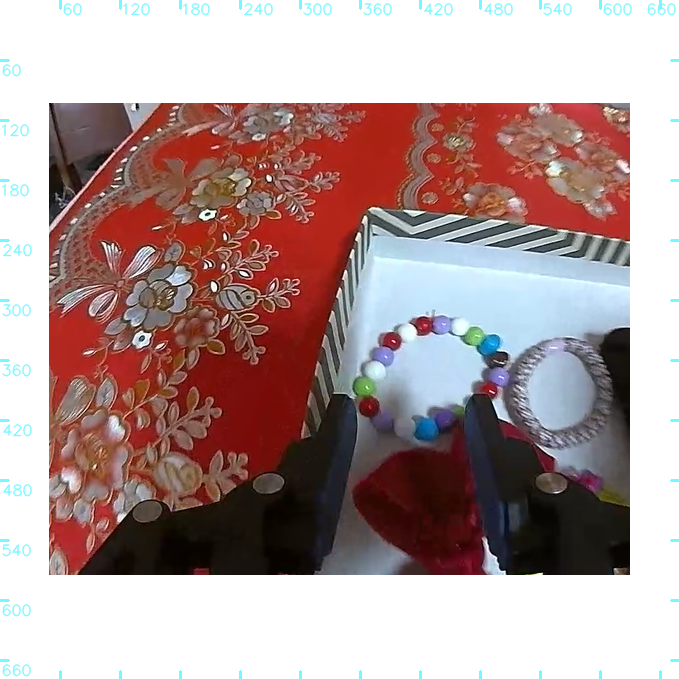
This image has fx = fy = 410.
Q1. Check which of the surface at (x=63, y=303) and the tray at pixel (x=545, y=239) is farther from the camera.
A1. The surface at (x=63, y=303)

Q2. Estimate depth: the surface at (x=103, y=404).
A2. 20.0 cm

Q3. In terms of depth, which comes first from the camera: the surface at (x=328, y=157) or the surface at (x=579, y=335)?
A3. The surface at (x=579, y=335)

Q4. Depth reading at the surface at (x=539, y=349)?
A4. 19.1 cm

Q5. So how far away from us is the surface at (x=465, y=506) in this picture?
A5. 13.9 cm

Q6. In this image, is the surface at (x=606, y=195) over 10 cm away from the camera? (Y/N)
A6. Y

